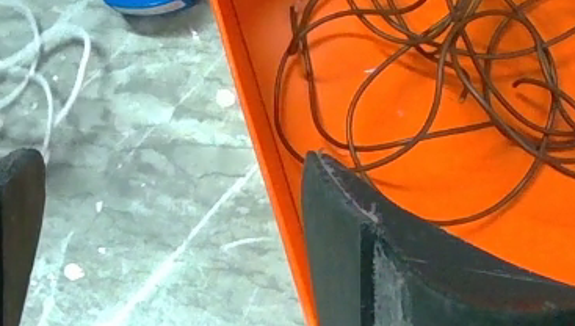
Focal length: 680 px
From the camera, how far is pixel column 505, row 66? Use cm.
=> Maybe 25.3 cm.
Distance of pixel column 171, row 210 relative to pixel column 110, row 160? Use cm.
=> Looks like 3.3 cm.
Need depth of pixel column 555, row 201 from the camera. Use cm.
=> That's 25.1 cm.
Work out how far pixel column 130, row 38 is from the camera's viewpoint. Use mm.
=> Approximately 277 mm.
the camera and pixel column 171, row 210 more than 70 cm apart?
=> no
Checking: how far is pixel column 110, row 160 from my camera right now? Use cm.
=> About 27.6 cm from the camera.
